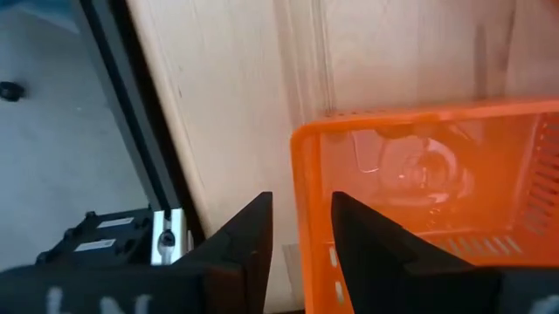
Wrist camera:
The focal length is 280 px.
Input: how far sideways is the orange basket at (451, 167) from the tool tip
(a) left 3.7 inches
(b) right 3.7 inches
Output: (b) right 3.7 inches
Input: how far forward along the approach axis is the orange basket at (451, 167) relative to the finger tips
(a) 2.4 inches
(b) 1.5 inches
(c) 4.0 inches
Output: (a) 2.4 inches
